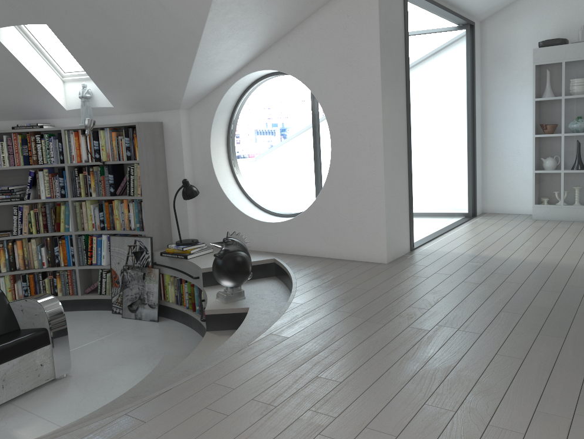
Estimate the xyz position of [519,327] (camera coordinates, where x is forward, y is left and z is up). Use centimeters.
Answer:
(292, -127, -60)

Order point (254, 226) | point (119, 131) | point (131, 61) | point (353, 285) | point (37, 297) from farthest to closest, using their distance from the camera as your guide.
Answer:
point (119, 131)
point (254, 226)
point (131, 61)
point (37, 297)
point (353, 285)

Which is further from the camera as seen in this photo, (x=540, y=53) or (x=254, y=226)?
(x=540, y=53)

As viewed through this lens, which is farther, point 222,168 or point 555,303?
point 222,168

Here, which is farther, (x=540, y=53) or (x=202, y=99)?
(x=540, y=53)

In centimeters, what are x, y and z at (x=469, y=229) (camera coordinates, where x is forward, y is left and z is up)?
(583, -198, -11)

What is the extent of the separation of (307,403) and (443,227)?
4249 mm

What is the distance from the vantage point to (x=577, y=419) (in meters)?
1.99

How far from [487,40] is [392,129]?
9.90ft

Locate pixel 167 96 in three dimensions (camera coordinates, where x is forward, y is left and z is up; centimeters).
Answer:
(527, 126, 124)

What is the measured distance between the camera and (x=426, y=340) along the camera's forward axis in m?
2.82

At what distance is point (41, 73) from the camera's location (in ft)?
17.8

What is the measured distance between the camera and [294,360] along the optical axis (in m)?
2.66

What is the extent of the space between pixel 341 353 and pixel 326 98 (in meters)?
2.57

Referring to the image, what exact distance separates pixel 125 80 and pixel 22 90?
122 centimetres

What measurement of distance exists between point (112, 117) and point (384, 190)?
3.31m

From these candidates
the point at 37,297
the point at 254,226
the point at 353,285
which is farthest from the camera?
the point at 254,226

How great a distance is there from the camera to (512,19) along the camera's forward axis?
20.8ft

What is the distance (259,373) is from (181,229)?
3.41 m

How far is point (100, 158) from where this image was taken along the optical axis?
570 cm

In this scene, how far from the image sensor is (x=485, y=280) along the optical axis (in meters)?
3.84

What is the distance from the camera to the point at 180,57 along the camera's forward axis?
4.52m

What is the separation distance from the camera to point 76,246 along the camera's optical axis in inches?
231
